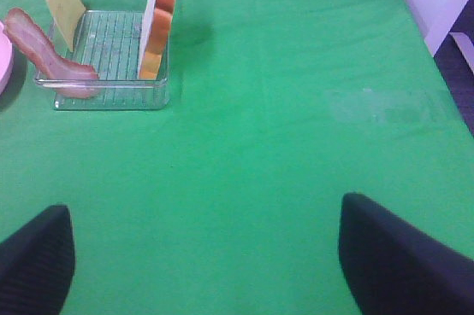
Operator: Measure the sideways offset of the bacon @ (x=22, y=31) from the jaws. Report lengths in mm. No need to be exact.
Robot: left 166
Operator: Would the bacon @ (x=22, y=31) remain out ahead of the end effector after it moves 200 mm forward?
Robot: Yes
